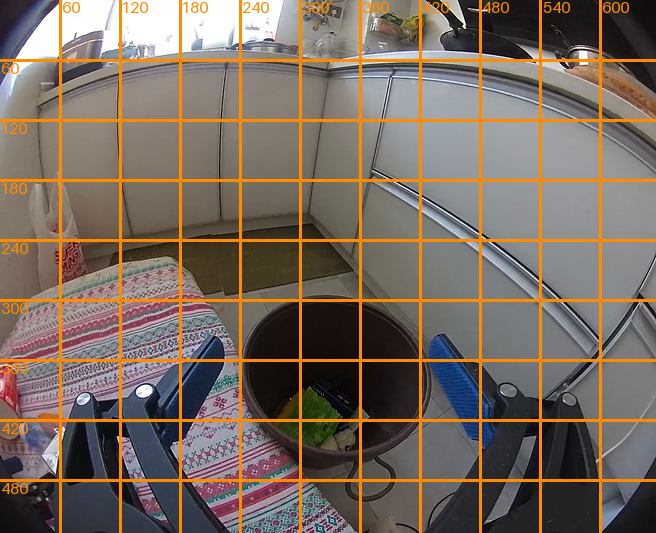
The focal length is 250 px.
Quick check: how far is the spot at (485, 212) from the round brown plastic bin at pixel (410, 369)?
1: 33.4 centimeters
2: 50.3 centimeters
1
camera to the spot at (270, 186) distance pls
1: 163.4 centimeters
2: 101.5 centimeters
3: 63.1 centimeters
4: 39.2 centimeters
2
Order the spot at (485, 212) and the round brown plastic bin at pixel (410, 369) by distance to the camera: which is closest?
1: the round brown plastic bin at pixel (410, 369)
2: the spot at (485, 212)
1
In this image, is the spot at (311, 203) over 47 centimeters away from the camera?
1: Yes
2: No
1
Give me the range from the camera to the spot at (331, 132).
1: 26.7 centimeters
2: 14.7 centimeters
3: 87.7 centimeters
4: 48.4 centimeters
3
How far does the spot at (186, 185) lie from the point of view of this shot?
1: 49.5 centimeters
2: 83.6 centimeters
2
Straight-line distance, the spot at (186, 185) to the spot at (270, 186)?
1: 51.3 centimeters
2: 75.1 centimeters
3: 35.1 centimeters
3
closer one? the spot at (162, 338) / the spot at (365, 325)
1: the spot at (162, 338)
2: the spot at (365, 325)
1
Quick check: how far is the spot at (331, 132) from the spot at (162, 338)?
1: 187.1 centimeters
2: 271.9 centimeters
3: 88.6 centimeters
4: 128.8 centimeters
3
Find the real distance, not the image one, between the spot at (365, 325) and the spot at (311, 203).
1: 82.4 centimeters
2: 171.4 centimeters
1
